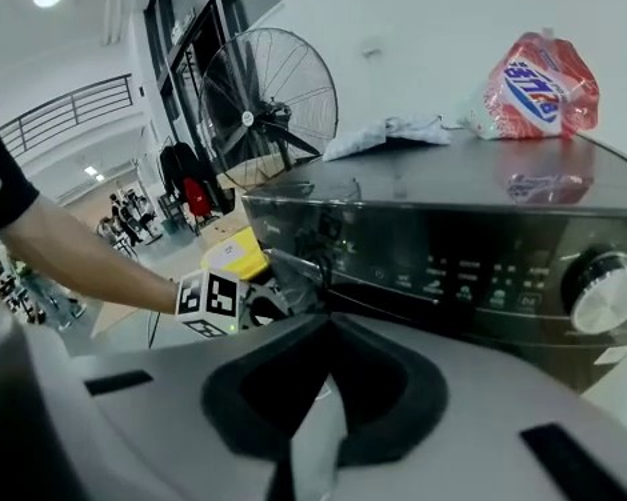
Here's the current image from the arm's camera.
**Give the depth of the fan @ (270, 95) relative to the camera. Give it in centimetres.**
Roughly 76.5 cm

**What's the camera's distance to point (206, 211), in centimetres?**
Roughly 284.2 cm

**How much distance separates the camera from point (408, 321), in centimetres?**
Roughly 21.8 cm

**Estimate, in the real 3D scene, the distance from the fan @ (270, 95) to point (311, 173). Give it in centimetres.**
Roughly 74.9 cm

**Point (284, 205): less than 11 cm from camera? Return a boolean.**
False

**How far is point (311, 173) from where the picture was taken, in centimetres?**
Roughly 34.7 cm

